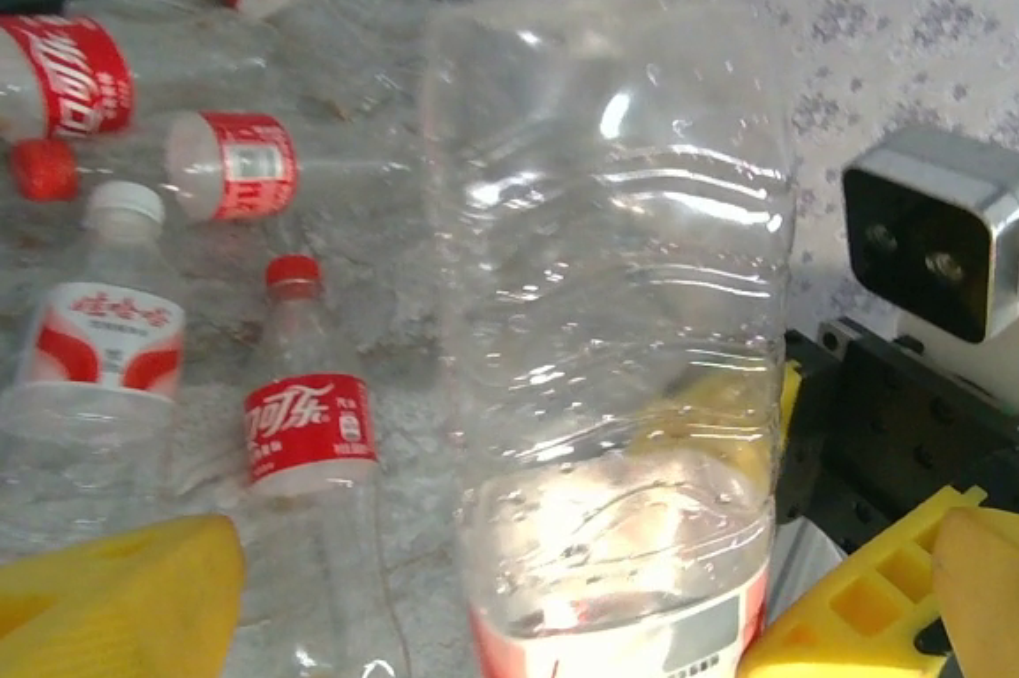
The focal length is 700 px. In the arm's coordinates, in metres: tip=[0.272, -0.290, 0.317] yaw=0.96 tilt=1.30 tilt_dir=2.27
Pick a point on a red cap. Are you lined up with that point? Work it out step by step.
Red cap: pixel (45, 170)
Spot straight below the gripper: below the image
Gap right in the image ≈ -0.117 m
Gap up in the image ≈ 0.223 m
Image right, in the arm's axes = (cos(yaw), sin(yaw)) = (cos(0.96), sin(0.96)) = (0.574, 0.819)
Image up, in the arm's axes = (-sin(yaw), cos(yaw)) = (-0.819, 0.574)
Move = gap right · image right + gap up · image up = -0.117 · (0.574, 0.819) + 0.223 · (-0.819, 0.574) = (-0.250, 0.032) m
New position = tip + move = (0.272, -0.290) + (-0.250, 0.032) = (0.022, -0.258) m
Distance to move = √((-0.250)² + 0.032²) = 0.252 m
Lined up (within 0.02 m)? 0.252 ≥ 0.02, so no
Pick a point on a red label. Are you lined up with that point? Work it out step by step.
Red label: pixel (76, 60)
Spot straight below the gripper: below the image
Gap right in the image ≈ -0.133 m
Gap up in the image ≈ 0.278 m
Image right, in the arm's axes = (cos(yaw), sin(yaw)) = (cos(0.96), sin(0.96)) = (0.574, 0.819)
Image up, in the arm's axes = (-sin(yaw), cos(yaw)) = (-0.819, 0.574)
Move = gap right · image right + gap up · image up = -0.133 · (0.574, 0.819) + 0.278 · (-0.819, 0.574) = (-0.304, 0.051) m
New position = tip + move = (0.272, -0.290) + (-0.304, 0.051) = (-0.032, -0.239) m
Distance to move = √((-0.304)² + 0.051²) = 0.308 m
Lined up (within 0.02 m)? 0.308 ≥ 0.02, so no
